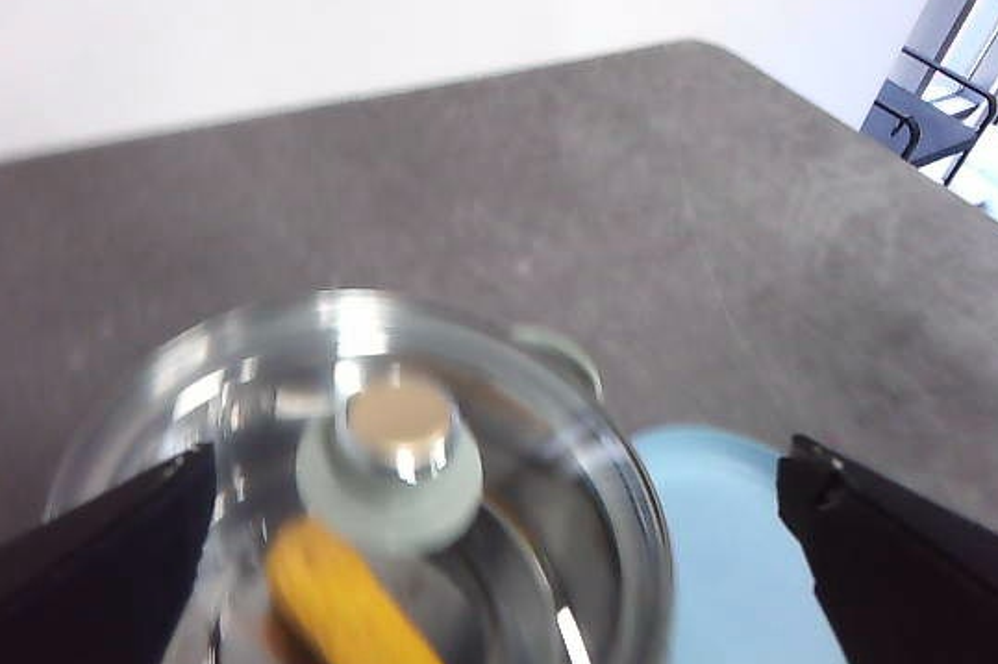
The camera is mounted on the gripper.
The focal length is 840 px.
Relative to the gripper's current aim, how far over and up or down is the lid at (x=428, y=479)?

Left by 1.1in; down by 3.9in.

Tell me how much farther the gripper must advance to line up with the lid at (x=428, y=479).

About 5.9in.

